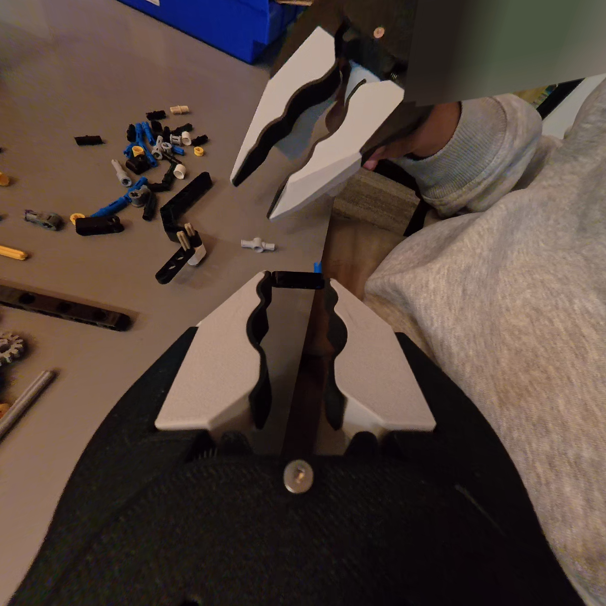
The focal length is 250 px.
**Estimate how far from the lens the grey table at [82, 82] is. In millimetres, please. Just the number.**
219

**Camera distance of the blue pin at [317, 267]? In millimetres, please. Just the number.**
154

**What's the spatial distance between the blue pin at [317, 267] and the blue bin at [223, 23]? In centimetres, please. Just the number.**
34.5

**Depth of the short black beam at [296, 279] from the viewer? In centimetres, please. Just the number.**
14.7

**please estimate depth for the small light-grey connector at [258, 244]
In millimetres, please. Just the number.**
183

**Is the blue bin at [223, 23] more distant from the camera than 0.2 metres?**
yes

